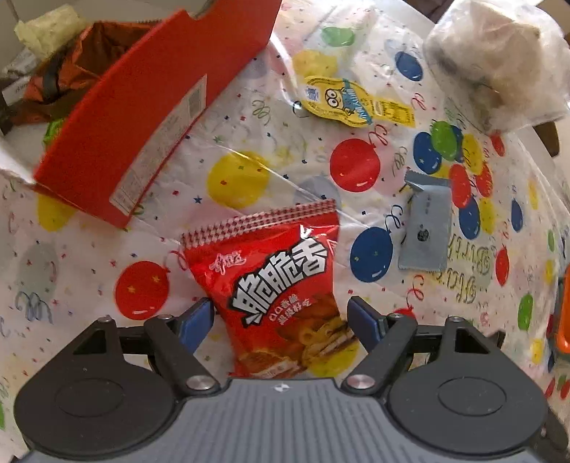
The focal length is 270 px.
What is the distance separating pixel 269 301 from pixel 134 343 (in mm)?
75

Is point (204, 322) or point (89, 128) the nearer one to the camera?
point (89, 128)

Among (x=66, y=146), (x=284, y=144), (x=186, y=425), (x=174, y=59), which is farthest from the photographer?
(x=284, y=144)

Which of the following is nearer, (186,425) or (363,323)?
(186,425)

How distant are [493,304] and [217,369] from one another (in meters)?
0.301

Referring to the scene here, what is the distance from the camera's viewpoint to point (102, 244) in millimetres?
155

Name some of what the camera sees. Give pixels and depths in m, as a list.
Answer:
- grey-blue sachet (426,227): 0.209 m
- balloon-print tablecloth (248,140): 0.193 m
- red box (138,114): 0.106 m
- yellow Minion packet (353,101): 0.217 m
- red snack bag (280,286): 0.142 m

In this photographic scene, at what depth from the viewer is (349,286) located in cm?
19.7

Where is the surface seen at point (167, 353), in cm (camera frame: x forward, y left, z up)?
(6.9, 3.4, -3.6)

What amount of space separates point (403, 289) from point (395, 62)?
9.88 inches

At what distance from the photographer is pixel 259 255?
0.147 metres

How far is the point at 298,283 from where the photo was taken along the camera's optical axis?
0.474 feet

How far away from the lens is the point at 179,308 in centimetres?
16.3

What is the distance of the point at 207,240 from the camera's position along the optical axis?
0.477 ft

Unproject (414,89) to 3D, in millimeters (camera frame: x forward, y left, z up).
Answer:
(256, -148, 162)

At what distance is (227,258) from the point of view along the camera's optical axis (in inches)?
5.70

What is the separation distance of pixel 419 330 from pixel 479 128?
33.5cm

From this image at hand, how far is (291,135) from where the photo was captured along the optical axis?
0.665ft
